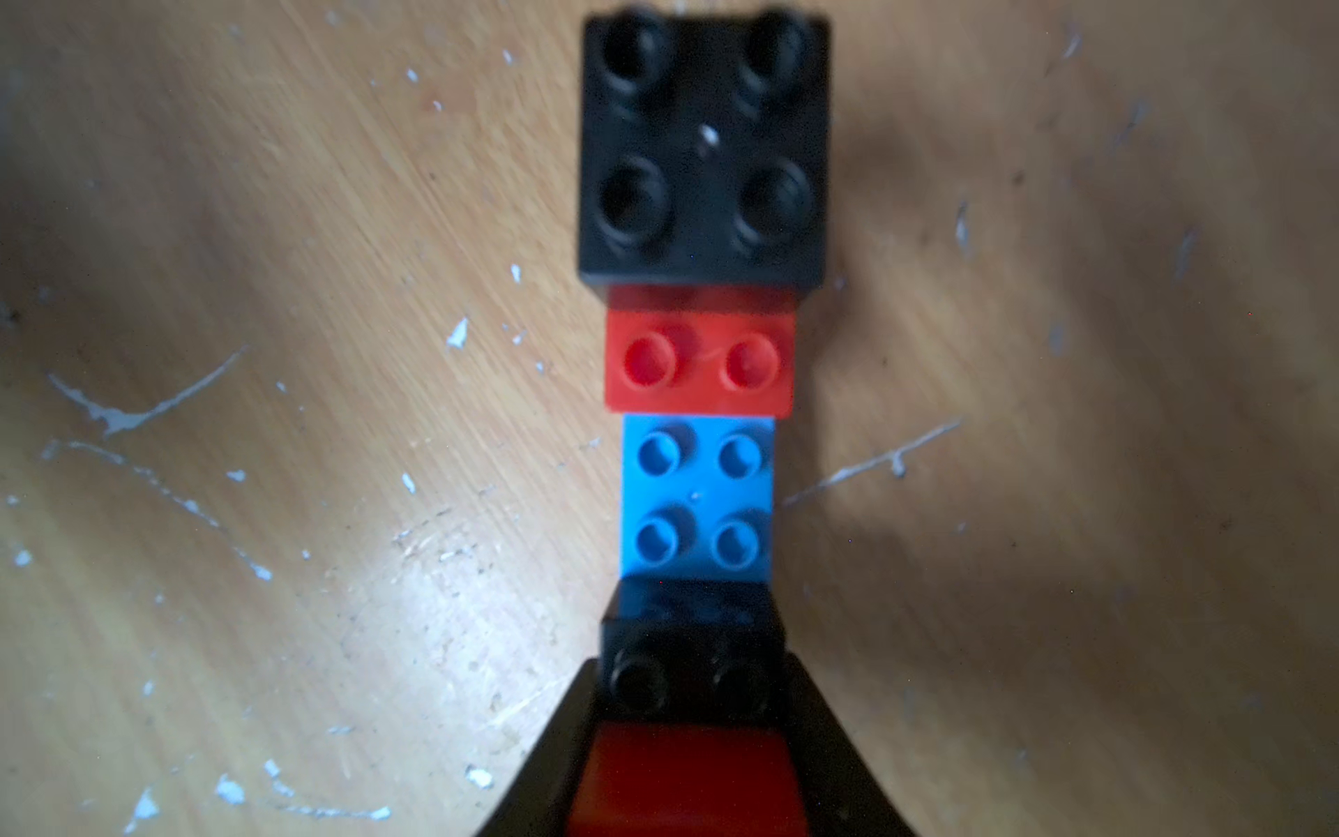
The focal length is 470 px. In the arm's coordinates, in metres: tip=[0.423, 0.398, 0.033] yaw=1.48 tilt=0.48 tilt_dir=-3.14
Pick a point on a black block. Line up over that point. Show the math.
Black block: at (722, 640)
Going straight down, the gripper lands at: (678, 682)
Offset right in the image ≈ 0.009 m
Offset up in the image ≈ 0.017 m
Image right, in the arm's axes = (cos(yaw), sin(yaw)) = (cos(1.48), sin(1.48)) = (0.091, 0.996)
Image up, in the arm's axes = (-sin(yaw), cos(yaw)) = (-0.996, 0.091)
Move = offset right · image right + offset up · image up = 0.009 · (0.091, 0.996) + 0.017 · (-0.996, 0.091) = (-0.016, 0.011) m
Goal = tip + move = (0.423, 0.398) + (-0.016, 0.011) = (0.407, 0.409) m
Length of the move = √((-0.016)² + 0.011²) = 0.019 m
Lined up already (within 0.02 m)? 0.019 < 0.02, so yes
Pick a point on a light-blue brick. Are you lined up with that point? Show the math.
Light-blue brick: at (694, 460)
Going straight down, the gripper lands at: (678, 682)
Offset right in the image ≈ 0.003 m
Offset up in the image ≈ 0.042 m
Image right, in the arm's axes = (cos(yaw), sin(yaw)) = (cos(1.48), sin(1.48)) = (0.091, 0.996)
Image up, in the arm's axes = (-sin(yaw), cos(yaw)) = (-0.996, 0.091)
Move = offset right · image right + offset up · image up = 0.003 · (0.091, 0.996) + 0.042 · (-0.996, 0.091) = (-0.042, 0.007) m
Goal = tip + move = (0.423, 0.398) + (-0.042, 0.007) = (0.381, 0.405) m
Length of the move = √((-0.042)² + 0.007²) = 0.043 m
Lined up (within 0.02 m)? 0.043 ≥ 0.02, so no
